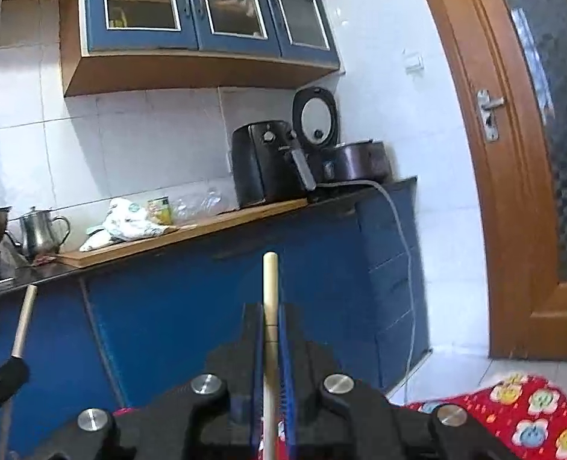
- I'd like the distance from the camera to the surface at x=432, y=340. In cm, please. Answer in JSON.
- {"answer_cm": 150.6}
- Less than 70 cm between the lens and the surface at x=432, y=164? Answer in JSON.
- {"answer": false}
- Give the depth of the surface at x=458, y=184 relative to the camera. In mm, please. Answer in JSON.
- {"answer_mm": 1298}
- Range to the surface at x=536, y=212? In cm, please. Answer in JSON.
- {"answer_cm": 107.1}
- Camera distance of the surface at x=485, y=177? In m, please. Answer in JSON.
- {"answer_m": 1.184}
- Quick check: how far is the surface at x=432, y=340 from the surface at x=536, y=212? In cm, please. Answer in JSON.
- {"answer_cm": 73.3}
